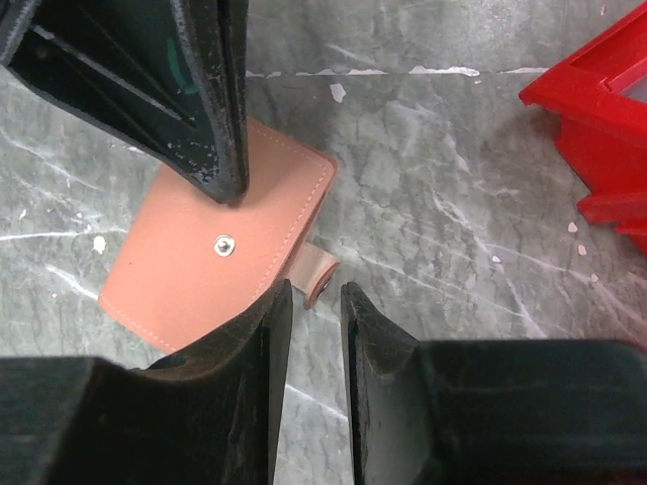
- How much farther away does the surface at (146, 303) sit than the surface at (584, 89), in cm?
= 4.0
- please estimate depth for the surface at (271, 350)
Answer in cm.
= 10.8
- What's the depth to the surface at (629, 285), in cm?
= 17.2
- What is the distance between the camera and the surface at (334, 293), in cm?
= 18.9
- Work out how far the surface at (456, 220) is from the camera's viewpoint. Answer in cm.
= 18.1
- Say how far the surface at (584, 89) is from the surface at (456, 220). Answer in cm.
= 7.1
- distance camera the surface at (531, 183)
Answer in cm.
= 17.6
